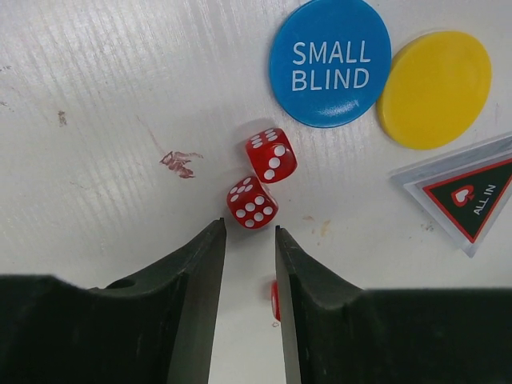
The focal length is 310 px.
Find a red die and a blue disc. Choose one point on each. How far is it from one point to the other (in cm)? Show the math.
Red die: pixel (269, 150), depth ≈ 12.4 cm
Blue disc: pixel (331, 48), depth ≈ 12.2 cm
Difference in the image plane ≈ 4.6 cm
Depth difference = 12.4 − 12.2 = 0.2 cm
Distance = √(difference in the image plane² + depth difference²) = √(4.6² + 0.2²) = 4.6 cm
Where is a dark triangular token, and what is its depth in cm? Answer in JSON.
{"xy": [468, 196], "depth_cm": 15.7}
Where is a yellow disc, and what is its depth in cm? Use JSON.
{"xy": [436, 91], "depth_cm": 13.6}
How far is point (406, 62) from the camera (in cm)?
12.9
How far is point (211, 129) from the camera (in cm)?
13.5
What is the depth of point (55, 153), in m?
0.131
